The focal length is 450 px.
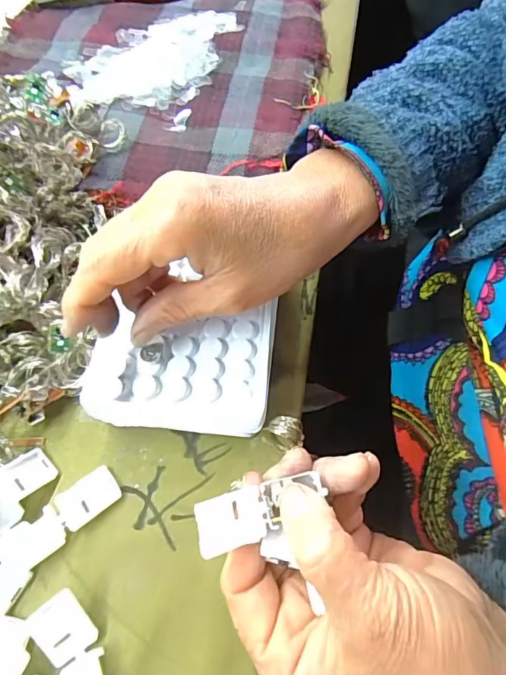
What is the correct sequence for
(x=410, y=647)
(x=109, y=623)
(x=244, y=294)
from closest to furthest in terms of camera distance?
(x=410, y=647)
(x=244, y=294)
(x=109, y=623)

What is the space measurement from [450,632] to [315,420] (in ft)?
1.19

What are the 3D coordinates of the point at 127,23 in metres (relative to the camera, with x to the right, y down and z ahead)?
(-0.123, -0.308, 0.407)

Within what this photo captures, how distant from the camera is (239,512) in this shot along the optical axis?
197mm

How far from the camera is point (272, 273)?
0.20 meters

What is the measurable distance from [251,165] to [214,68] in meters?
0.13

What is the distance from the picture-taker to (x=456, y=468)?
0.34 meters

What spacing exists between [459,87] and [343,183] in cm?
10.9

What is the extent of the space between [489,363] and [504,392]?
19mm

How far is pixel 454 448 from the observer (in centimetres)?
33.7

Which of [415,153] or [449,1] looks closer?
[415,153]

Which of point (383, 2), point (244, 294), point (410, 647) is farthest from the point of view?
point (383, 2)

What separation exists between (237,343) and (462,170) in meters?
0.16

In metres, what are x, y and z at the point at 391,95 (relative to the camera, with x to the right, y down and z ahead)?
(0.078, -0.136, 0.233)

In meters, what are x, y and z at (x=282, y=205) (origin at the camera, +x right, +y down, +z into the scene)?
(0.014, -0.060, 0.197)

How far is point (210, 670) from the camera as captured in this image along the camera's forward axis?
22.5cm

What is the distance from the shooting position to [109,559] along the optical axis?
0.793ft

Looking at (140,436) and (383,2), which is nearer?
(140,436)

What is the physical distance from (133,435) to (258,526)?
0.10m

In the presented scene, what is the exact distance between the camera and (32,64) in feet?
1.27

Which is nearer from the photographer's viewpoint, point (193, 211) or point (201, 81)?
point (193, 211)

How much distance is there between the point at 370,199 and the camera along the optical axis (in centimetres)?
21.9

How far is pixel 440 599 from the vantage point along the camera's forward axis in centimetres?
17.9
